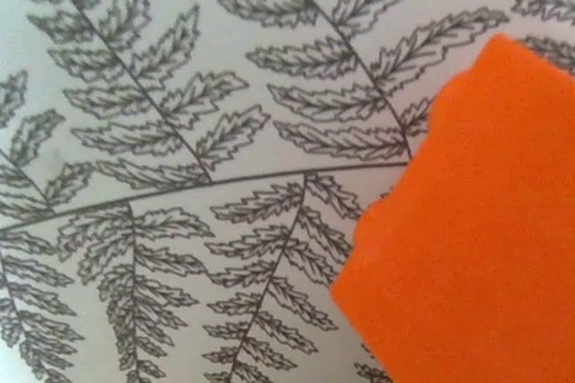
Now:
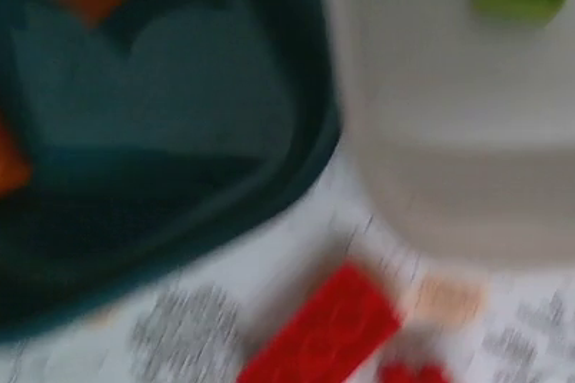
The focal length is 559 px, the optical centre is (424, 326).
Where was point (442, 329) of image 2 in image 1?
out of view
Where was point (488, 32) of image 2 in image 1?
out of view
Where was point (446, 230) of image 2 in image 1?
out of view
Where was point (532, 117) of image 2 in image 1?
out of view
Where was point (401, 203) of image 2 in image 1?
out of view
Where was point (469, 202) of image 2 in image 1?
out of view
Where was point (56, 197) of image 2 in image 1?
out of view
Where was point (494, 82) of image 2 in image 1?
out of view
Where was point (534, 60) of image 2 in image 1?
out of view
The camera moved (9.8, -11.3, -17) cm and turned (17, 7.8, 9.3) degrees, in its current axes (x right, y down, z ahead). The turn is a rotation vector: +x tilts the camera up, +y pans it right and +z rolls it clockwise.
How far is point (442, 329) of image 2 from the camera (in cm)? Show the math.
Match in image 1: out of view, so can't triangulate
Depth ≈ 24.1 cm
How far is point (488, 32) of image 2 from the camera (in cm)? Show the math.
Match in image 1: out of view, so can't triangulate
Depth ≈ 22.1 cm
